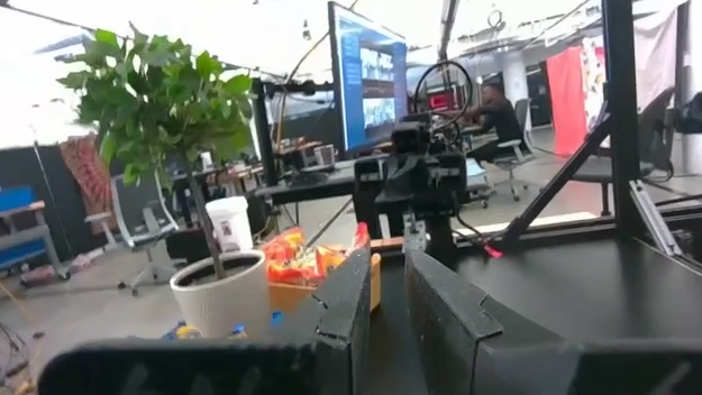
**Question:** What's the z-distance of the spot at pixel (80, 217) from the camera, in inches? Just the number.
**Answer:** 178.3

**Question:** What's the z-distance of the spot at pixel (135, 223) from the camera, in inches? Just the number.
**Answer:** 137.0

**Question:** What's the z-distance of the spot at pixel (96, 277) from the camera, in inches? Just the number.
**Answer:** 163.1

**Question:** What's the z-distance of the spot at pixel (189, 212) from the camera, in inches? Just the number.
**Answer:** 171.9

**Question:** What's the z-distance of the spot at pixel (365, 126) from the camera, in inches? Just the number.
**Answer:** 46.7

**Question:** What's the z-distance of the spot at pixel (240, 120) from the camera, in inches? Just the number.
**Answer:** 19.8

